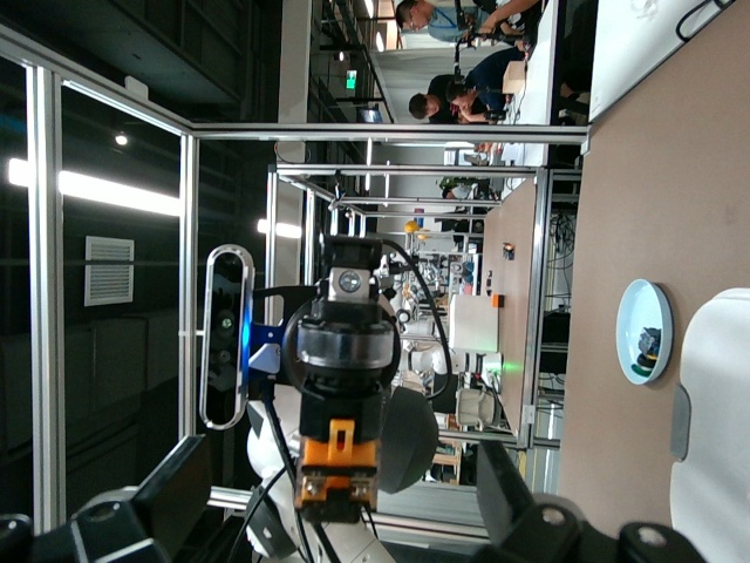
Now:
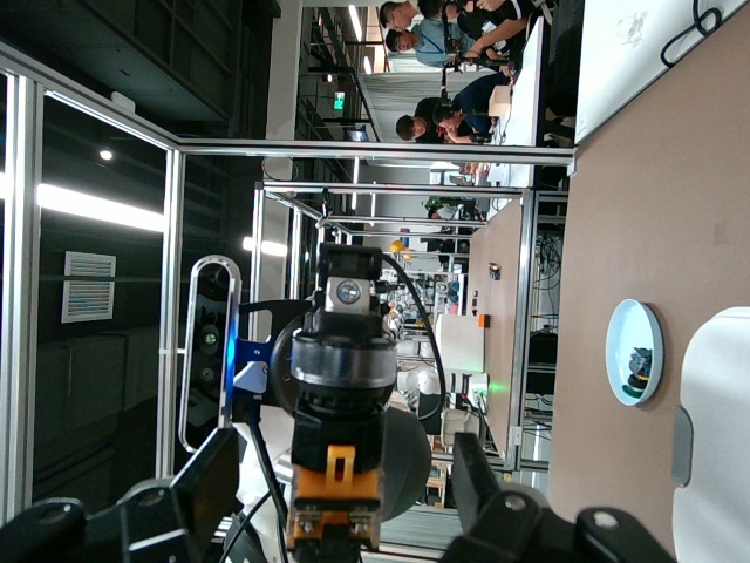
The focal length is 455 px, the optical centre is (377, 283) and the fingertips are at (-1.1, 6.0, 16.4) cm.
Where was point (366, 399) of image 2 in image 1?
[364, 379]
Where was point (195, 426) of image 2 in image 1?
[214, 404]
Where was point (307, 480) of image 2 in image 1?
[312, 449]
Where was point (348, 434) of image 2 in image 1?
[348, 409]
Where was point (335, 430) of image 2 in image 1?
[337, 406]
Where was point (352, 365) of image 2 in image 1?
[351, 348]
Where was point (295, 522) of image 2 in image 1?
[303, 486]
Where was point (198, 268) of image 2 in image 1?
[214, 256]
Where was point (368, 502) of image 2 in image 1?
[366, 469]
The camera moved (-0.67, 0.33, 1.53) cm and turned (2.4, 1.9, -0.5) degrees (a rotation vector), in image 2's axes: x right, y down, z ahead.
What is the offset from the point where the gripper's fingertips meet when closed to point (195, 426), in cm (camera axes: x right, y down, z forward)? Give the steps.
Match in image 1: (214, 404)
Lens distortion: small
Without the rotation = (214, 404) rotated by (-2.4, -1.9, 0.5) degrees = (193, 425)
Shift in x = 193 - 195 = -2 px, too small to triangulate
Depth ~ 27.8 cm
Right of the camera ~ -11.3 cm
Down from the camera ~ 8.8 cm
Offset = (right, down, depth) - fingertips = (-11.3, 8.8, 27.8) - (-1.1, 6.0, 16.4) = (-10.2, 2.8, 11.4) cm
Is that point where the fingertips would close? no
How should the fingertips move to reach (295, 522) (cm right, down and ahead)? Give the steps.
Match in image 1: (303, 486)
Lens distortion: small
Without the rotation = (303, 486) rotated by (-2.4, -1.9, 0.5) degrees = (284, 510)
Shift in y = 510 - 522 = -12 px
Pixels from centre = 510 - 283 = 227 px
Depth = (focal length * move down - pixels from centre * move ahead) / shift = (455 * 0.33 - 227 * 1.53) / (-12) = (150.15 - 347.31) / (-12) = -197.16 / (-12) = 16.4 cm
Right of the camera = (x - centre x) * depth / focal length = (295 - 377) * 16.4 / 455 = -3.0 cm
Down from the camera = (y - centre y) * depth / focal length = (522 - 283) * 16.4 / 455 = 8.6 cm
Offset = (right, down, depth) - fingertips = (-3.0, 8.6, 16.4) - (-1.1, 6.0, 16.4) = (-1.9, 2.6, 0.0) cm
Is that point where the fingertips would close? no
